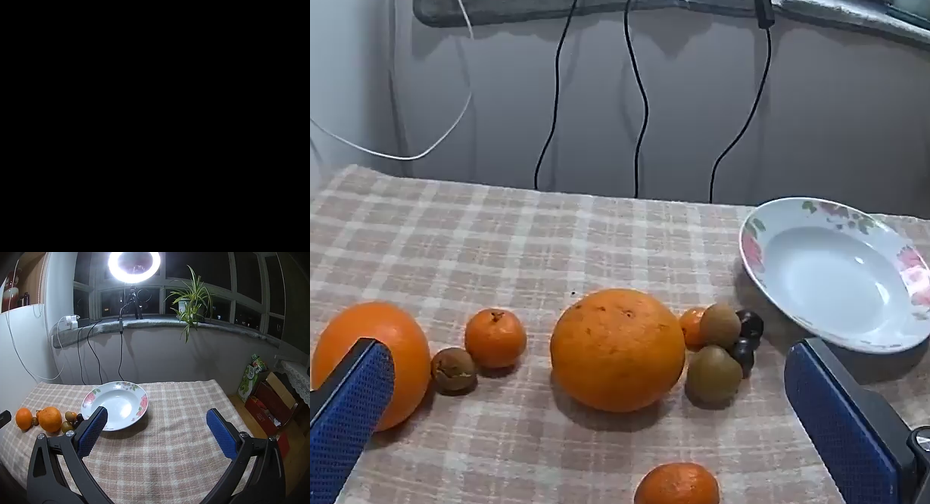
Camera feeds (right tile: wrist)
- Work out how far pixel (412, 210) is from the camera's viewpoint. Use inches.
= 15.0
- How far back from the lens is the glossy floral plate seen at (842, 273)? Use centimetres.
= 36.7
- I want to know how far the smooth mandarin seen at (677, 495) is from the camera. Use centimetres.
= 18.8
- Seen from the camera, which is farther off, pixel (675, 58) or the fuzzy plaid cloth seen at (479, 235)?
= pixel (675, 58)
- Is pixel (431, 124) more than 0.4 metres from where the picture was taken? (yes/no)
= Yes.
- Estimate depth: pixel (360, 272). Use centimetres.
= 31.5
